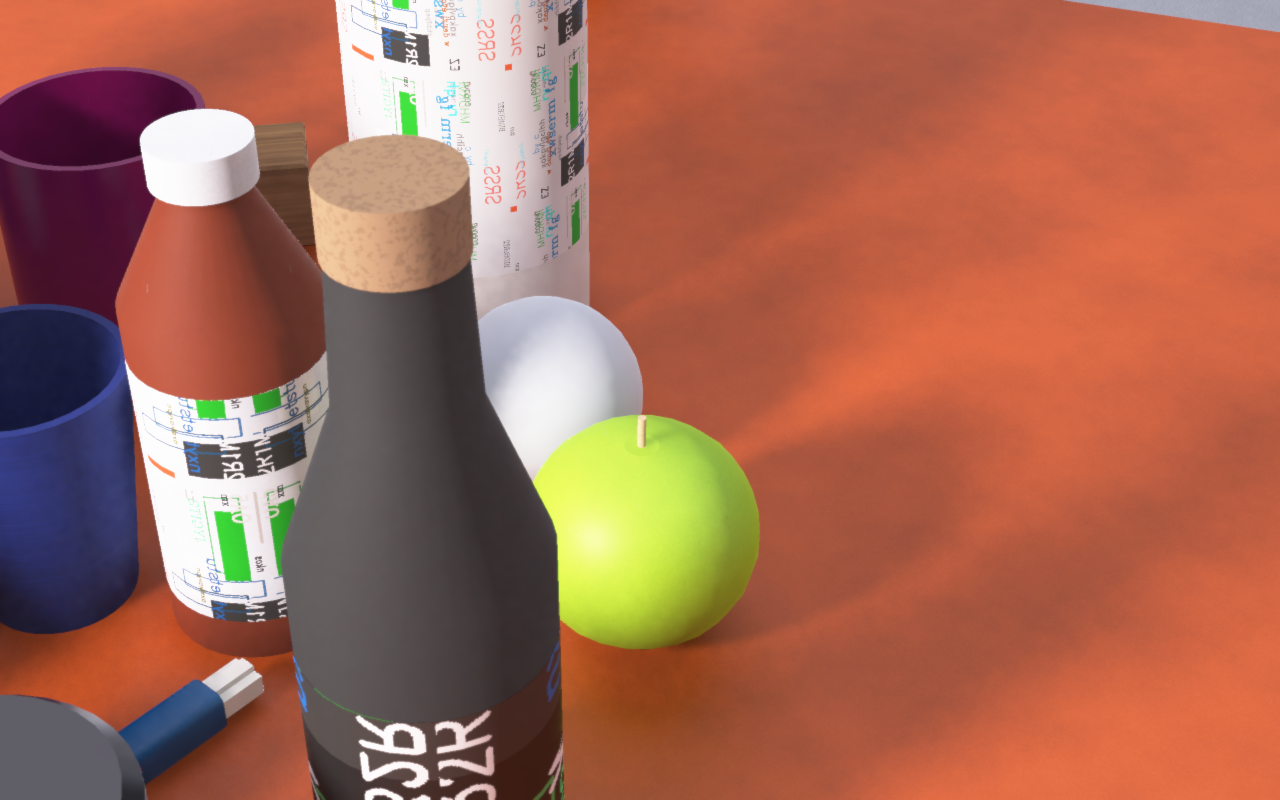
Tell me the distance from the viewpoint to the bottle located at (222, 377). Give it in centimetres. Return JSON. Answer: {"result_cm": 50.8}
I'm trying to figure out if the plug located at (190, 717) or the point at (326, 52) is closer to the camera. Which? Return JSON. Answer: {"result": "plug located at (190, 717)"}
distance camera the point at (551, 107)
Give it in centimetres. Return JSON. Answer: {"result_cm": 64.5}
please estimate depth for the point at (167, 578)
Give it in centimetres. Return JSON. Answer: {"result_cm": 57.5}
